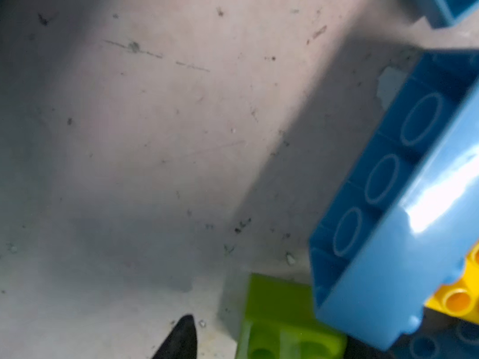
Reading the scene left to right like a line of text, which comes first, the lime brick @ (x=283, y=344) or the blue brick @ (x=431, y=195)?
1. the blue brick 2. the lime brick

2. the lime brick

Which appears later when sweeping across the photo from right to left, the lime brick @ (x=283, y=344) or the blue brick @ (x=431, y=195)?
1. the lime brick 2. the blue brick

1. the lime brick

